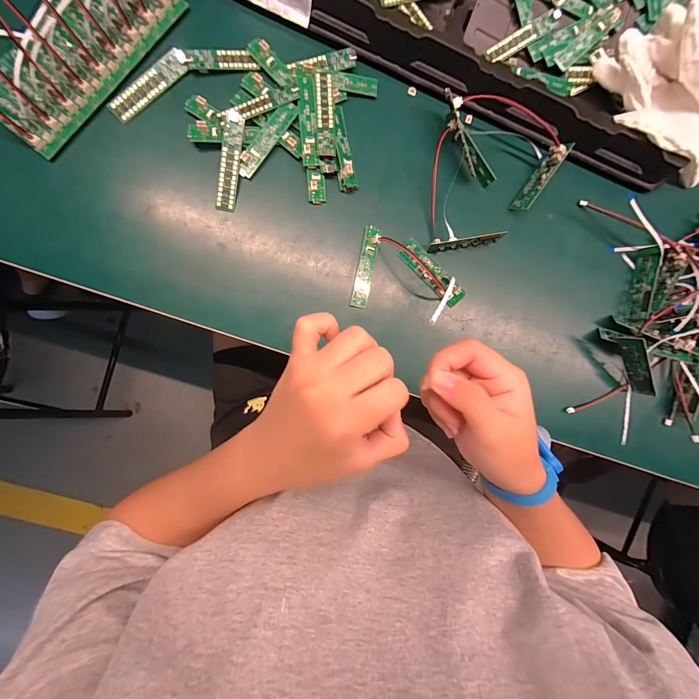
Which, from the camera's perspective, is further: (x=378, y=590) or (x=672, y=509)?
(x=672, y=509)

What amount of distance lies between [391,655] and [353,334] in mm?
185

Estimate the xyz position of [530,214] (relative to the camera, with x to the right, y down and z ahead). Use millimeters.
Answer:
(201, -150, 340)

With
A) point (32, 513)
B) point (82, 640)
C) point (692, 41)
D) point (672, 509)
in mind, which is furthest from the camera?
point (32, 513)

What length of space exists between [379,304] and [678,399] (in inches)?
14.64

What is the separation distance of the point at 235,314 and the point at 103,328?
0.853m

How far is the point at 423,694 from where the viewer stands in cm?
16.4

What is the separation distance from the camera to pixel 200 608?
0.181 m

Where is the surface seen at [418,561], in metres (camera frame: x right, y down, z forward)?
(0.048, 0.148, 0.213)

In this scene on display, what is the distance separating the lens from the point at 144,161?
0.991 feet

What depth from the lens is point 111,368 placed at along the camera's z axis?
841 millimetres

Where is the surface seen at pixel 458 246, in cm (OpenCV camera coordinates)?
(11.5, -10.9, 32.3)

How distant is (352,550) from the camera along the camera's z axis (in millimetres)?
210

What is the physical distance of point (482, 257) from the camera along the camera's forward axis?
1.112 feet

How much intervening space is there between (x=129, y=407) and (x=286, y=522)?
3.224 feet

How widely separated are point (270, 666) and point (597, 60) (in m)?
0.576

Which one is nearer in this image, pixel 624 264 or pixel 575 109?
pixel 575 109

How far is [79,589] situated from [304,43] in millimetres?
497

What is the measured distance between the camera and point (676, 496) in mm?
663

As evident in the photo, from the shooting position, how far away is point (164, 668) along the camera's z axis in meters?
0.155

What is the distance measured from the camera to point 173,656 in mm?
161

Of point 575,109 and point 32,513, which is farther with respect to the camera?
point 32,513

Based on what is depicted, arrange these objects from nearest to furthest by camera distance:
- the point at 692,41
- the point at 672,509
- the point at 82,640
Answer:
1. the point at 82,640
2. the point at 692,41
3. the point at 672,509
